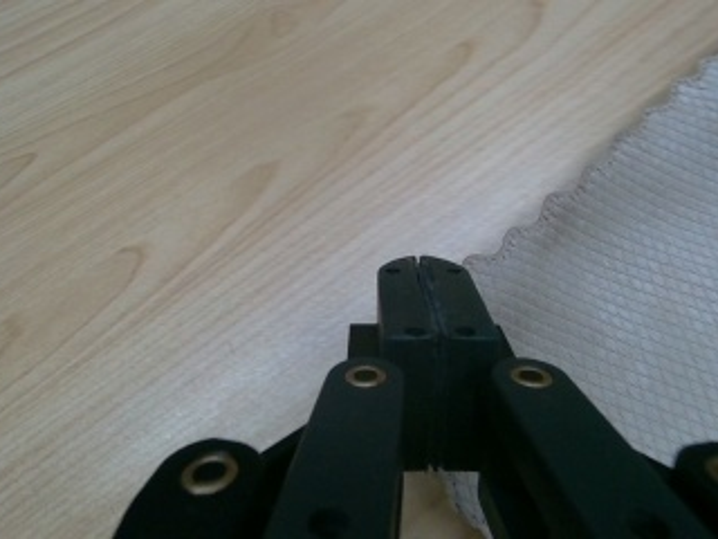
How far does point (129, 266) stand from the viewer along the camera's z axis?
0.15 m

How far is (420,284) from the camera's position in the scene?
0.10 meters

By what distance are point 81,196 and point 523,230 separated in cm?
14.6

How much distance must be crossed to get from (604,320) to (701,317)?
2.0 cm

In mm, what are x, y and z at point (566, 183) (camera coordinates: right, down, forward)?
(63, -26, 146)

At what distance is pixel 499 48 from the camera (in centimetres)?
17.3

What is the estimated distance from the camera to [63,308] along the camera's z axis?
0.495ft

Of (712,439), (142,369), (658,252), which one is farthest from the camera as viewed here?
(142,369)

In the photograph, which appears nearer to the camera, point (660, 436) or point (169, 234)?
point (660, 436)

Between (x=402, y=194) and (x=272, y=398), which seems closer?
(x=272, y=398)

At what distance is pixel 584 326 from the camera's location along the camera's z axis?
10.7 cm

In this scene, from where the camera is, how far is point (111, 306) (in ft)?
0.49

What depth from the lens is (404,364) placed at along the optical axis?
0.08 metres

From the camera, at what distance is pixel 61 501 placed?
12.6cm

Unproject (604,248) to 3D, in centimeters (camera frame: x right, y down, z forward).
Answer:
(6.0, -0.5, 11.7)

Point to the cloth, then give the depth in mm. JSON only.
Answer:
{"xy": [680, 281], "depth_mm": 110}

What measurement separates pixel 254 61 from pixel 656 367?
167 mm

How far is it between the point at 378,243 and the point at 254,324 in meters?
0.04
